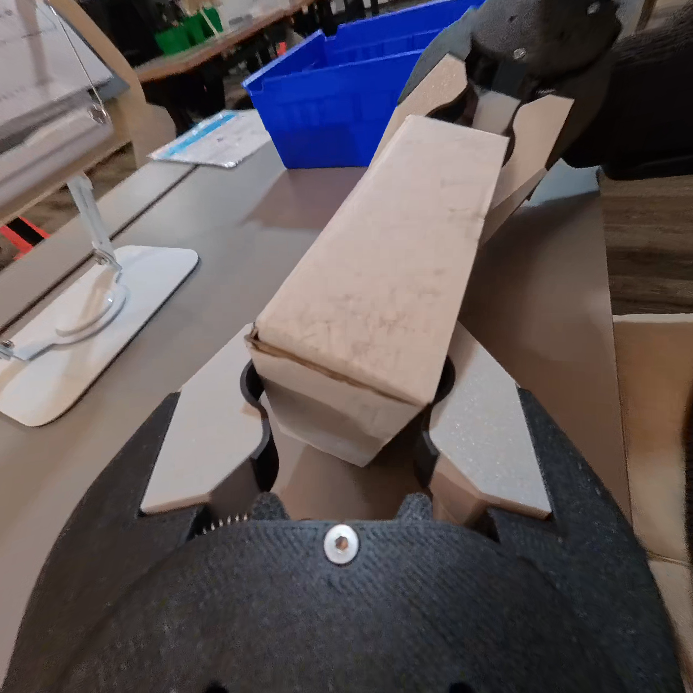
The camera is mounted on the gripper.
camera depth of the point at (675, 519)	18 centimetres
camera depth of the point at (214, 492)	6 centimetres
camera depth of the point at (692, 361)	23 centimetres
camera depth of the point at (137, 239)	41 centimetres
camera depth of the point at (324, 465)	17 centimetres
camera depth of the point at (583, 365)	17 centimetres
